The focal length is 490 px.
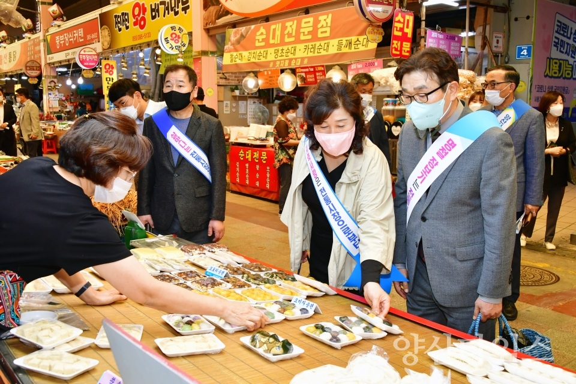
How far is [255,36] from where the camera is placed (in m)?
8.91

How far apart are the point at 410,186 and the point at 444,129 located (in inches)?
11.7

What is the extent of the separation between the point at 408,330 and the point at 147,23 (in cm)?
1187

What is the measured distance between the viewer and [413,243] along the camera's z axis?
2260 mm

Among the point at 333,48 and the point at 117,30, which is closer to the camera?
the point at 333,48

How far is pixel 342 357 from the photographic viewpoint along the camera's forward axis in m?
1.62

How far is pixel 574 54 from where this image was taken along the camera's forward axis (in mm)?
9430

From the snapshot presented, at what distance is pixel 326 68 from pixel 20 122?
283 inches

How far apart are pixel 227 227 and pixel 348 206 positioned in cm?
515

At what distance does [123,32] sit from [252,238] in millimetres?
9002

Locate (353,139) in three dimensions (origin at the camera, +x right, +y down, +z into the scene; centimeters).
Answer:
(31, -25, 229)

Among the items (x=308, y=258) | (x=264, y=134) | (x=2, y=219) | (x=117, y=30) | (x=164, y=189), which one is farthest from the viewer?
(x=117, y=30)

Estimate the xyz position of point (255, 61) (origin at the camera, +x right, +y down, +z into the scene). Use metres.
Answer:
(-0.60, -2.40, 8.93)

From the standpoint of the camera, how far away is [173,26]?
32.9 feet

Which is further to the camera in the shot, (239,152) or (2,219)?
(239,152)

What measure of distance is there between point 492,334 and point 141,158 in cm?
174

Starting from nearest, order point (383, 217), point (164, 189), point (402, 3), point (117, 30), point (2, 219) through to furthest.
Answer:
point (2, 219), point (383, 217), point (164, 189), point (402, 3), point (117, 30)

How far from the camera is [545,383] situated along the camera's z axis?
56.6 inches

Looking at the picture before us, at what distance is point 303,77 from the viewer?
9.23 m

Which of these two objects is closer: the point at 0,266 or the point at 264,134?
the point at 0,266

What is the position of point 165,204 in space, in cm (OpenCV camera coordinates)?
(-85, 9, 338)

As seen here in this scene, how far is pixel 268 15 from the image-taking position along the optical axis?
876cm

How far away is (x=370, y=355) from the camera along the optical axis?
59.8 inches
